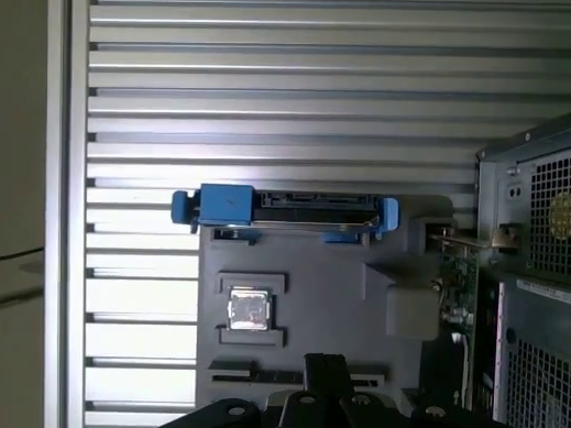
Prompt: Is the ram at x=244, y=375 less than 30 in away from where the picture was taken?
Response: yes

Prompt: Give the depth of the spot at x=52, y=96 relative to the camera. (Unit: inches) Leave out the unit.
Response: 15.2

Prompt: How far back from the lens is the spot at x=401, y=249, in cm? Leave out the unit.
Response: 36.9

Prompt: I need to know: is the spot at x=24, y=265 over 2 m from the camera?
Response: no

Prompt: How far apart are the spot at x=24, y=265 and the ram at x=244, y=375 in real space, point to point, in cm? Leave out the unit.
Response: 109.1

